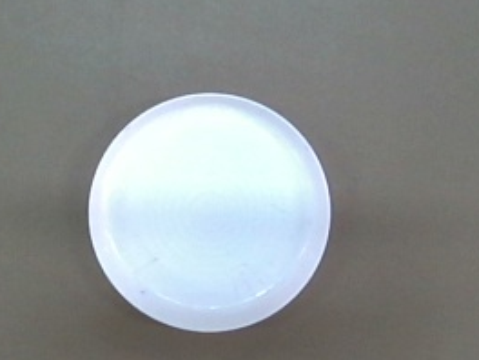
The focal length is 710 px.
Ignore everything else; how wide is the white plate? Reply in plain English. Somewhere near 18.4 cm.
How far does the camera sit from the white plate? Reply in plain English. It's 54.4 cm away.
